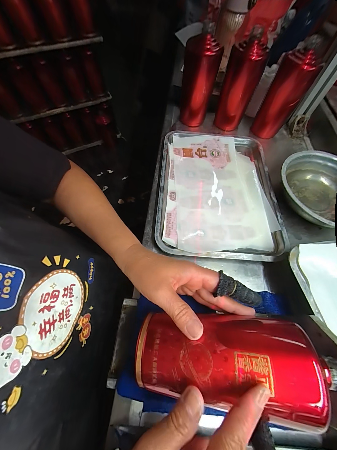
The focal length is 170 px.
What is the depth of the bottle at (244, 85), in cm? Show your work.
Edge pixels: (257, 25), (228, 131)
Physical size ≈ 28.3 cm
Size in the image = √((257 - 228)² + (131 - 25)²) = 110 px
Depth = focal length × physical size / size in the image = 170 × 28.3 / 110 = 43.7 cm
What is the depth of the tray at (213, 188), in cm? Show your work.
Edge pixels: (154, 237), (287, 238)
Physical size ≈ 30.6 cm
Size in the image = √((287 - 154)² + (238 - 237)²) = 133 px
Depth = focal length × physical size / size in the image = 170 × 30.6 / 133 = 39.1 cm
